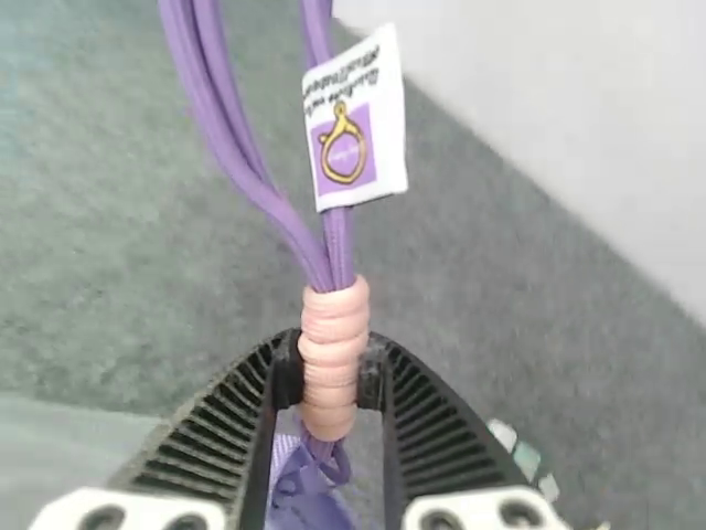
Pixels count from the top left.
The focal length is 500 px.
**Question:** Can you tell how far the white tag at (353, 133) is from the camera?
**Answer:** 9.8 centimeters.

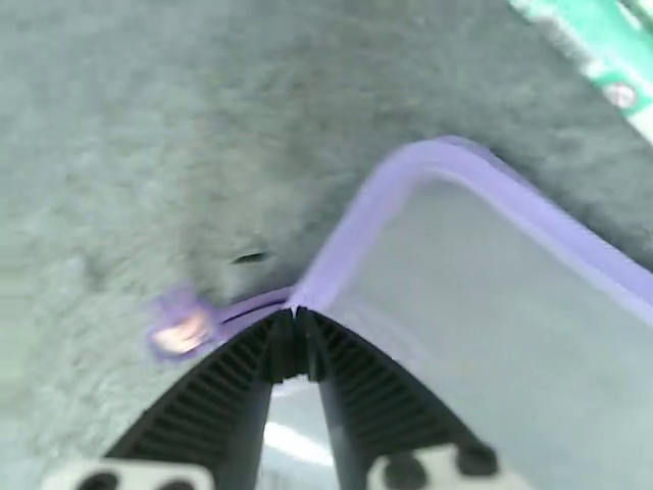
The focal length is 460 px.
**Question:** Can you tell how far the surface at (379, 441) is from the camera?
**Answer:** 8.2 centimeters.

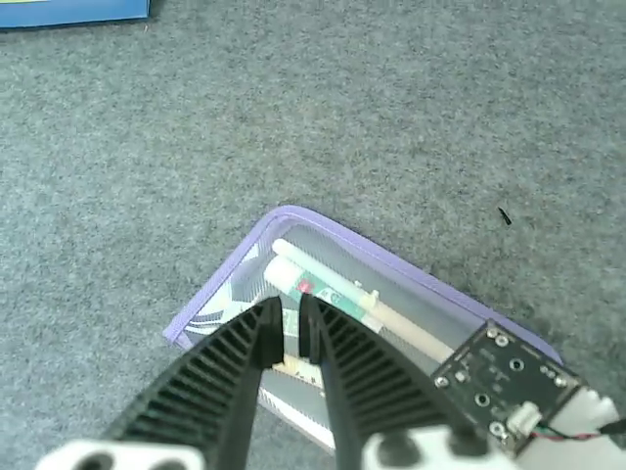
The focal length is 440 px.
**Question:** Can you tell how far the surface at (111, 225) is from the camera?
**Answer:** 30.8 centimeters.

